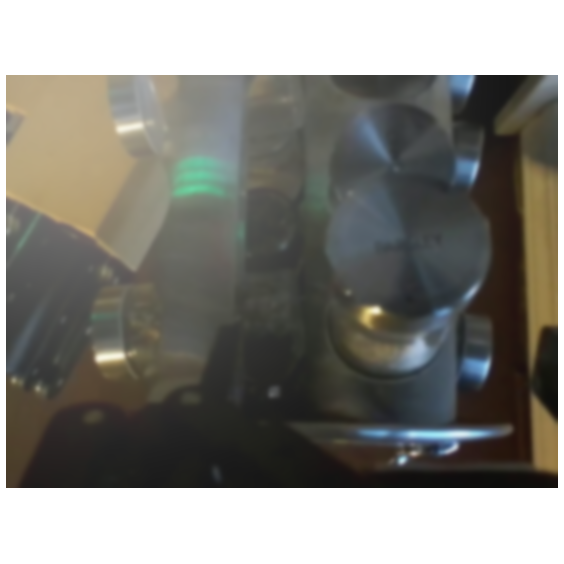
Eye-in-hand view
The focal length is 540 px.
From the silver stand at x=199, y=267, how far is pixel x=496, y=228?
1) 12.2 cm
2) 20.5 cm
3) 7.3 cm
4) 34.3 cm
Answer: 4) 34.3 cm
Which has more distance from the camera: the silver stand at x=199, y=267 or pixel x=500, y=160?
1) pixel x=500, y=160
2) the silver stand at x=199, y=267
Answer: 1) pixel x=500, y=160
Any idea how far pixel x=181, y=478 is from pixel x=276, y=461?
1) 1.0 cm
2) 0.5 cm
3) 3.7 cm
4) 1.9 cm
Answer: 3) 3.7 cm
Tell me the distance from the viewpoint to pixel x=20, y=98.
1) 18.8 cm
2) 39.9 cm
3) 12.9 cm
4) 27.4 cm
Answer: 2) 39.9 cm
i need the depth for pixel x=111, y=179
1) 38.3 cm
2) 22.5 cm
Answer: 1) 38.3 cm
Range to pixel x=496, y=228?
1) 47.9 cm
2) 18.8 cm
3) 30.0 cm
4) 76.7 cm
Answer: 1) 47.9 cm
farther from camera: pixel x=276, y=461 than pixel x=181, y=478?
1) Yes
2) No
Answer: 2) No
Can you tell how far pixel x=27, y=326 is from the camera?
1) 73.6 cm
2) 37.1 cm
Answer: 2) 37.1 cm
